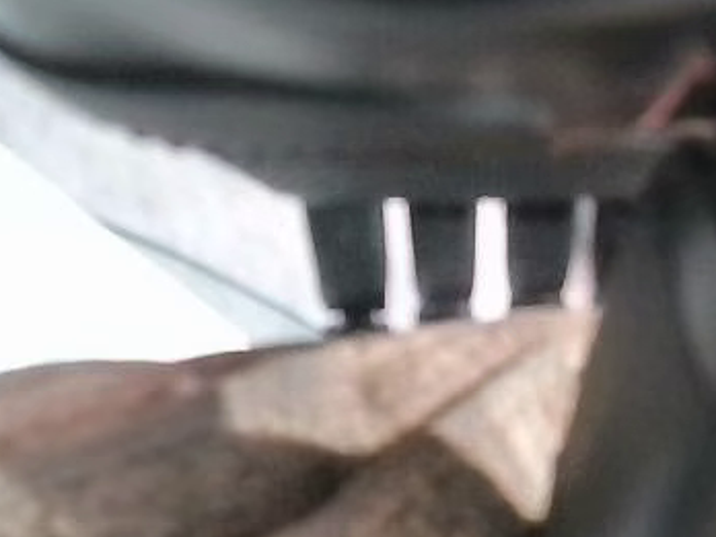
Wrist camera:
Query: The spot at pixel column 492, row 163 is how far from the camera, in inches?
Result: 2.9 inches
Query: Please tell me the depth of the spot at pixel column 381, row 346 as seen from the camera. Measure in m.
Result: 0.102 metres
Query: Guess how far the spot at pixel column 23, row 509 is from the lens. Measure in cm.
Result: 9.7 centimetres
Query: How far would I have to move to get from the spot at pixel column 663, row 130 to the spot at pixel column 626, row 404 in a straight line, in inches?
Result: 1.1 inches
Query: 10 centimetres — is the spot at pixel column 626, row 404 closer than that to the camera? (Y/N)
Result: Y
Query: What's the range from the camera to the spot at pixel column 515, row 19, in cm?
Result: 5.1 centimetres
